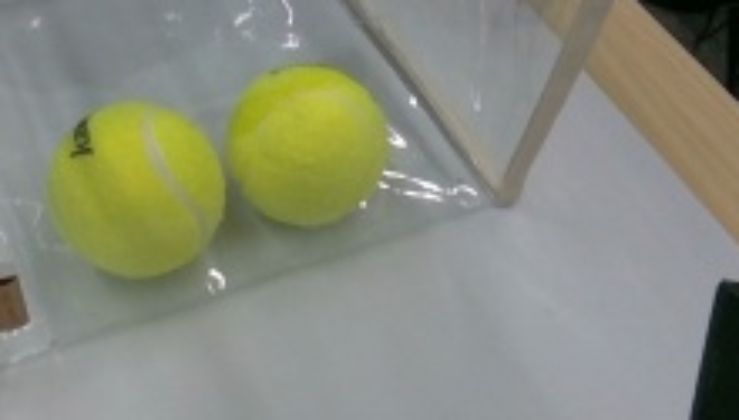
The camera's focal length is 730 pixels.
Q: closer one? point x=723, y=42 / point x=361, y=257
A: Point x=361, y=257
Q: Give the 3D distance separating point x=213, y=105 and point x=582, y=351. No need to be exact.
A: 8 inches
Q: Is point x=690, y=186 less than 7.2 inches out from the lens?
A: No
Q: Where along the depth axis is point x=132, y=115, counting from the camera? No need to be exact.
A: 10 inches
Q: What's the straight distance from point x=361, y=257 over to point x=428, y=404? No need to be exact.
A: 3 inches
